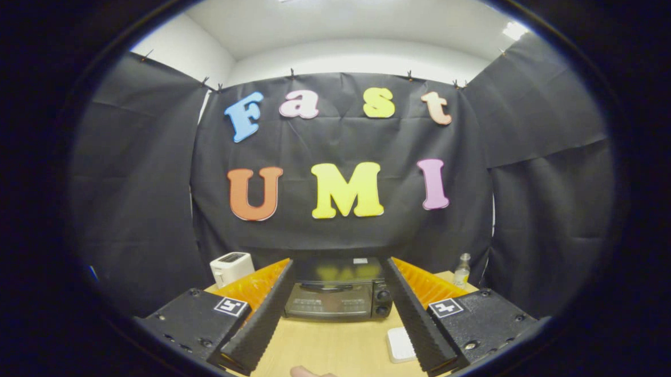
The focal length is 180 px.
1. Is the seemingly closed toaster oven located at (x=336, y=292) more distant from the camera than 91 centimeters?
No.
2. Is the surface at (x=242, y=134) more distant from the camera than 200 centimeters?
No.
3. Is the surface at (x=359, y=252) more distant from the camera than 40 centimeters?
Yes.
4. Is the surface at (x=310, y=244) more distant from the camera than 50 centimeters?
Yes.
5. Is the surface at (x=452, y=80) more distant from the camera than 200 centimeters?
No.
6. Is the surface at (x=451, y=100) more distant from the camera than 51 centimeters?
Yes.
